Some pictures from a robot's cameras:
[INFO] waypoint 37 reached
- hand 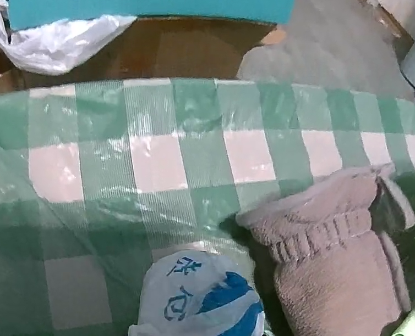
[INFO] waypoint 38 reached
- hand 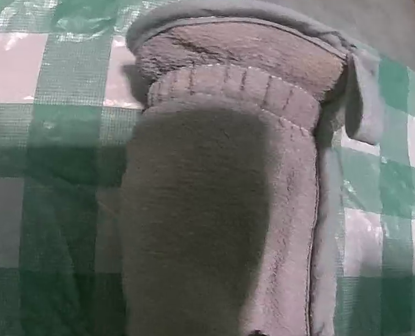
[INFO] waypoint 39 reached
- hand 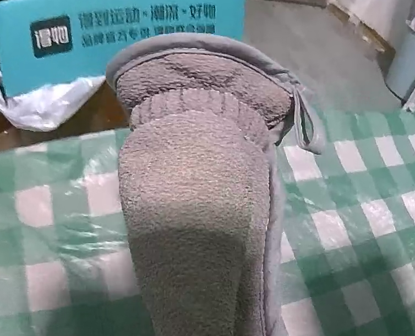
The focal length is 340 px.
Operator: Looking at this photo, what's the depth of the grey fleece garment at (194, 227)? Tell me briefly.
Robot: It's roughly 92 mm from the lens.
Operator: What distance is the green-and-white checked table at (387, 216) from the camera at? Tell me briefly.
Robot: 298 mm from the camera.
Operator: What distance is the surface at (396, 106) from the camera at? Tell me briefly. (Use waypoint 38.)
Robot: Approximately 192 mm.
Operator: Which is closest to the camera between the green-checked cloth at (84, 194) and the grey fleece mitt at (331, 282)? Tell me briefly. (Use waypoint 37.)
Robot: The grey fleece mitt sits closer.
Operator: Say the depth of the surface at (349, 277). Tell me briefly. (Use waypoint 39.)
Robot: I'd say 256 mm.
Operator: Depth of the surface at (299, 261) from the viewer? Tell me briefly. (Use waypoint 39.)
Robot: 258 mm.
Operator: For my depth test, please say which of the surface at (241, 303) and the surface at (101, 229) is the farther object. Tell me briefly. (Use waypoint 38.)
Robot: The surface at (101, 229) is further away.
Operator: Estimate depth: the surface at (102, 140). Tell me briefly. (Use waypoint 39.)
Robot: Roughly 279 mm.
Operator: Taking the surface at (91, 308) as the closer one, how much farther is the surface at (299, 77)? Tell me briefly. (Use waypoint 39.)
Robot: About 896 mm further away.
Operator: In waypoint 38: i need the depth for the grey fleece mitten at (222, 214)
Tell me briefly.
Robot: That's 96 mm.
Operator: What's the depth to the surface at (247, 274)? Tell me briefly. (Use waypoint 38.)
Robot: It's roughly 98 mm from the lens.
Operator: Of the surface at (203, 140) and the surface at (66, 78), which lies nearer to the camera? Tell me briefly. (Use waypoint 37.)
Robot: the surface at (203, 140)
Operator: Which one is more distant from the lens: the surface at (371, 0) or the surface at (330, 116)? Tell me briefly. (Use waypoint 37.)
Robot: The surface at (371, 0) is deeper.
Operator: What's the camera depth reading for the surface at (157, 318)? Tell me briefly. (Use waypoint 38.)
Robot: About 88 mm.
